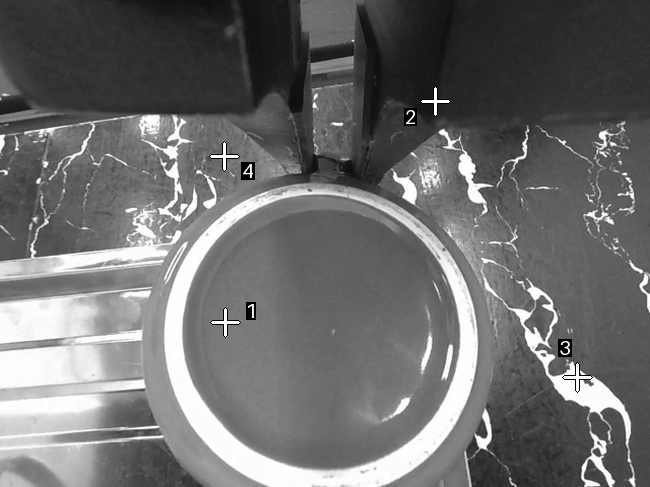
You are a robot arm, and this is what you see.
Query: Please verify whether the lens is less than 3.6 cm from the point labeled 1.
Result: no
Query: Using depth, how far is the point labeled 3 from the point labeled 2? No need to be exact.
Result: 17 cm
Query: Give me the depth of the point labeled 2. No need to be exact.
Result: 4 cm
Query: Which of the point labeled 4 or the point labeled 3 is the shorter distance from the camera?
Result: the point labeled 3
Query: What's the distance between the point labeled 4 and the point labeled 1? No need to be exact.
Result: 15 cm
